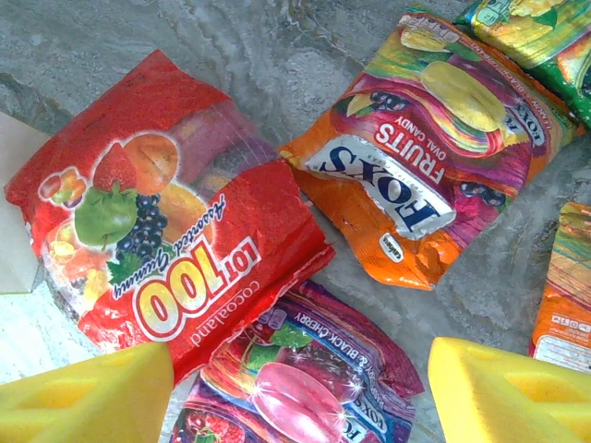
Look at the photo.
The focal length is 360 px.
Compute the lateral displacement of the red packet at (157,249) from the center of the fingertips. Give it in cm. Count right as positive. -7
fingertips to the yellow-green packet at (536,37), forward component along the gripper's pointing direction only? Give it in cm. 16
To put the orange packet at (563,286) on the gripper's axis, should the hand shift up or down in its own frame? down
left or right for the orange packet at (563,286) right
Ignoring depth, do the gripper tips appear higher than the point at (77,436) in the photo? yes
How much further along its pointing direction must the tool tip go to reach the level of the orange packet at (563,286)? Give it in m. 0.09
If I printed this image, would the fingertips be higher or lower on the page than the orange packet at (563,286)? lower
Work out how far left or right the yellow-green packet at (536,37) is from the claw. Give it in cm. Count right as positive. +14
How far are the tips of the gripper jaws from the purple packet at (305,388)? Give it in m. 0.10
